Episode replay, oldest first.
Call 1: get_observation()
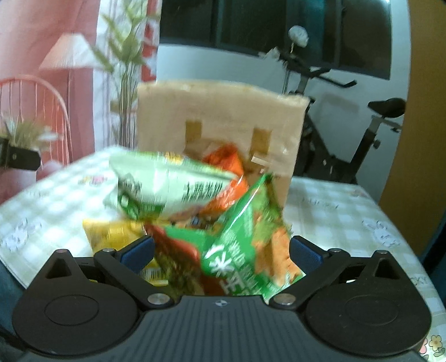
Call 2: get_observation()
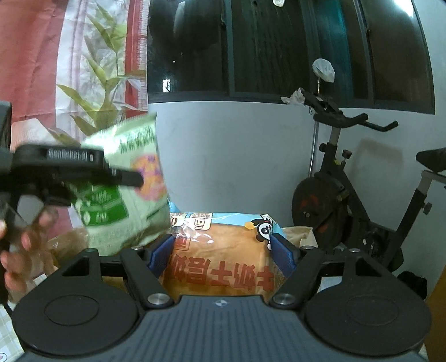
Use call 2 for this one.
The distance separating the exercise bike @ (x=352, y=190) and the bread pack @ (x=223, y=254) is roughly 41.5 in.
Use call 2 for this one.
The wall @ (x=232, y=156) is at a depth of 48.9 in.
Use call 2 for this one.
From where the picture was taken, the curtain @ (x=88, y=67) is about 20.0 in away.
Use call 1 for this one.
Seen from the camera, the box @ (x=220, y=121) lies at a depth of 12.7 in.
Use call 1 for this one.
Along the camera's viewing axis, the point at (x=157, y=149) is 14.5 in out.
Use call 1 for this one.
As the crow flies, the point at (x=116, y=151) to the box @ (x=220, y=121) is 19.4 in.
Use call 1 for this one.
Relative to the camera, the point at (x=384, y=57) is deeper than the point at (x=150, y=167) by 26.8 in.
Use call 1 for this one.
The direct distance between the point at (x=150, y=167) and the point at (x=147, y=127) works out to 6.8 in.
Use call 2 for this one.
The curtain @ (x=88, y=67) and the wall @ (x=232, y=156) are 35.5 in apart.
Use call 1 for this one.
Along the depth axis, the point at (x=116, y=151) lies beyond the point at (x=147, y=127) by 12.0 in.
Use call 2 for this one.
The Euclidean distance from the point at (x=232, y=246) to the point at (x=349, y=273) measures 2.9 in.
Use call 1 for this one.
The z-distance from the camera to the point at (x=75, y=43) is 17.4 in.
